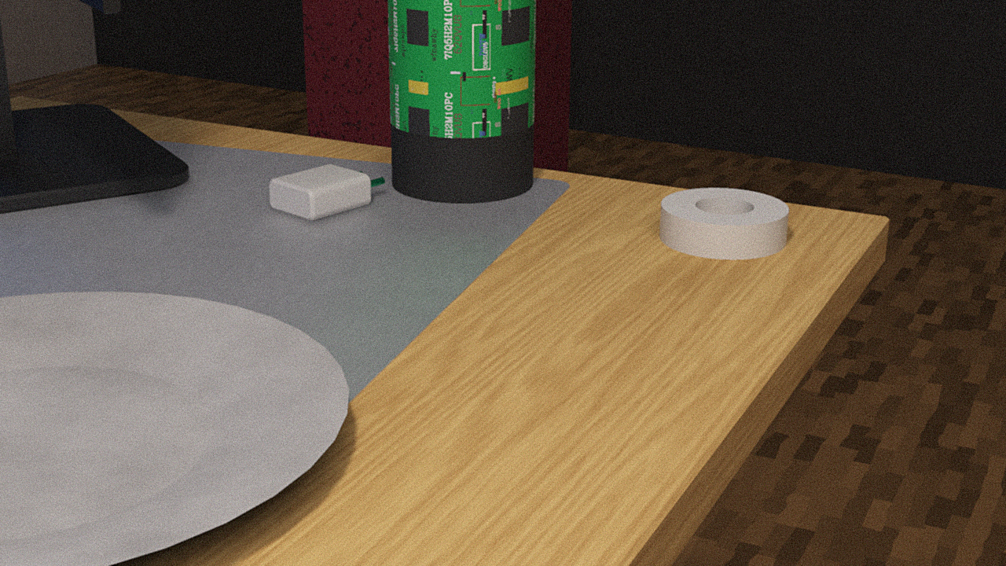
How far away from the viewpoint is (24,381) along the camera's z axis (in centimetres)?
55.9

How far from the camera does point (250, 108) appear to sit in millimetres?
3942

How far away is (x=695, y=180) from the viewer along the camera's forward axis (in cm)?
327.7

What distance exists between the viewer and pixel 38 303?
607mm

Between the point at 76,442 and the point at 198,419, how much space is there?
0.151ft

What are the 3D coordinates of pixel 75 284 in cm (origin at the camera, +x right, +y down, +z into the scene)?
(-21.3, 0.1, 67.7)

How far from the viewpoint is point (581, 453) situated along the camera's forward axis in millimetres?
514

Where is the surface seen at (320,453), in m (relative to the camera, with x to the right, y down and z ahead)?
(-0.063, 0.059, 0.472)

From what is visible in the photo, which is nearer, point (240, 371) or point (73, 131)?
point (240, 371)

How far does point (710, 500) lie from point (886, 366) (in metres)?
1.809

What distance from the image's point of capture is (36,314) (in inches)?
23.64

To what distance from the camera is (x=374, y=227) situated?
2.509 feet

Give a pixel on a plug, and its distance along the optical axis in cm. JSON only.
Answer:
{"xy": [321, 191], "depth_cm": 77.2}

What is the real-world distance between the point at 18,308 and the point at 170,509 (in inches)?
7.72

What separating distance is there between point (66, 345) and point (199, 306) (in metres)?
0.058

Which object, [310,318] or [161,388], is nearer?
[161,388]

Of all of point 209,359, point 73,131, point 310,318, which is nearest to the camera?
point 209,359

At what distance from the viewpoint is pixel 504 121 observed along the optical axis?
799 mm
